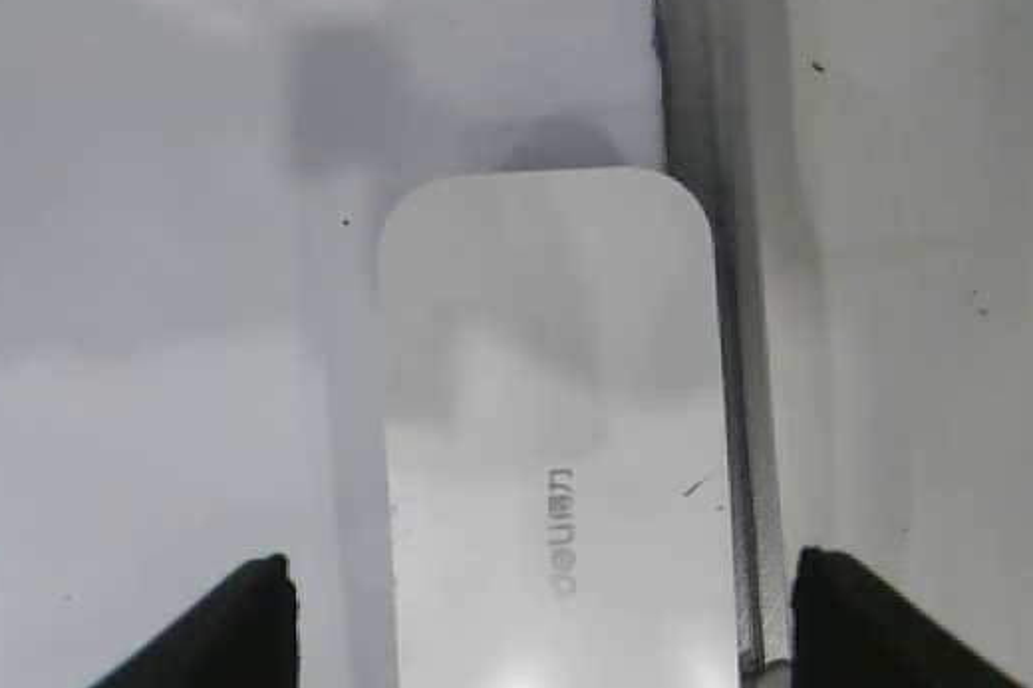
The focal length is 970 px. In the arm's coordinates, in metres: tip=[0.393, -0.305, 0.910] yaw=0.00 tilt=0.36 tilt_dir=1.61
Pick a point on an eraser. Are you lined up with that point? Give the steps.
Eraser: pixel (557, 521)
Going straight down, the gripper lands at: (537, 540)
Offset right in the picture: about 0.004 m
Offset up in the picture: about 0.004 m
Picture right, in the arm's axes = (cos(yaw), sin(yaw)) = (cos(0.00), sin(0.00)) = (1.000, 0.000)
Picture up, in the arm's axes = (-sin(yaw), cos(yaw)) = (0.000, 1.000)
Move = offset right * picture right + offset up * picture up = 0.004 * (1.000, 0.000) + 0.004 * (0.000, 1.000) = (0.004, 0.004) m
Goal = tip + move = (0.393, -0.305) + (0.004, 0.004) = (0.397, -0.301) m
Length of the move = sqrt(0.004^2 + 0.004^2) = 0.006 m
Lined up (within 0.02 m)? 0.006 < 0.02, so yes
